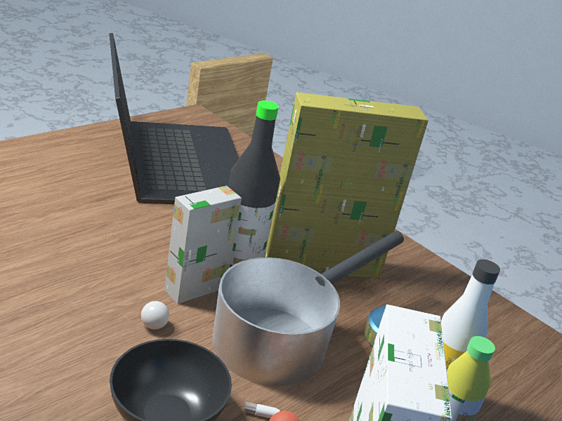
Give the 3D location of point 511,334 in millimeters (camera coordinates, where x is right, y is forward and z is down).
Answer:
(375, 1167, 202)

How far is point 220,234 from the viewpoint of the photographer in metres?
1.06

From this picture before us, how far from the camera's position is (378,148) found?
1100 mm

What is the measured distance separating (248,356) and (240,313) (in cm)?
13.7

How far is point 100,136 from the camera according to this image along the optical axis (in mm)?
1506

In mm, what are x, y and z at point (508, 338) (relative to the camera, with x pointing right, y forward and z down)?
(367, 1156, 207)

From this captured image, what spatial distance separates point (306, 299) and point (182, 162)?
49.5 cm

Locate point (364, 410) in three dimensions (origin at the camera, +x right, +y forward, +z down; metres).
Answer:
(0.092, 0.784, 0.220)

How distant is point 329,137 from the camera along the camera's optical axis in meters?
1.08

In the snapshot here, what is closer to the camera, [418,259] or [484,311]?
[484,311]

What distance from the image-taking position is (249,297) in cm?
108.6

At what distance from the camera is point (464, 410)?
0.88m

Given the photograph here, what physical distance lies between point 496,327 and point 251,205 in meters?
0.46

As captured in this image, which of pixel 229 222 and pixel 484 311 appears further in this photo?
pixel 229 222

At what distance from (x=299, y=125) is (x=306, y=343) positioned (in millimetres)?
324

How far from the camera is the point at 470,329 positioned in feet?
2.98

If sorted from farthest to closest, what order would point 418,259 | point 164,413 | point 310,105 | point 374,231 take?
point 418,259 > point 374,231 > point 310,105 > point 164,413

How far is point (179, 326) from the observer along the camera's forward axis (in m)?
1.04

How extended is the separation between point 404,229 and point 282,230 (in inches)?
73.13

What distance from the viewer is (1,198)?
48.86 inches

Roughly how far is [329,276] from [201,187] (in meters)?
0.41

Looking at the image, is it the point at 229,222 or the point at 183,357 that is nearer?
the point at 183,357

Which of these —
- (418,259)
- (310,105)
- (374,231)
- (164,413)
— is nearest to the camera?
(164,413)
